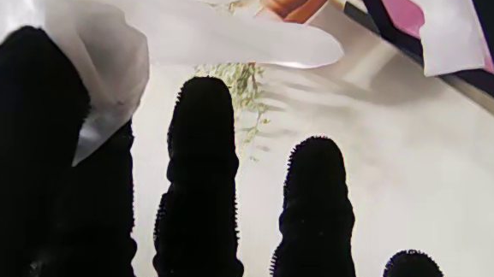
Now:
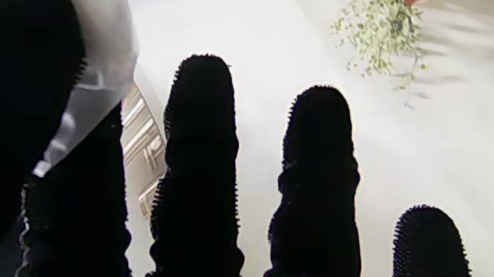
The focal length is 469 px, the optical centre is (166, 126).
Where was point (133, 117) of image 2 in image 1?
out of view
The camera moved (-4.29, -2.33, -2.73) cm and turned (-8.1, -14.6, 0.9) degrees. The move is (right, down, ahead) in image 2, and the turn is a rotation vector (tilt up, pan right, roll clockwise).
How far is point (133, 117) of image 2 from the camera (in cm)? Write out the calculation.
In image 1: out of view, so can't triangulate
Depth ~ 108.7 cm
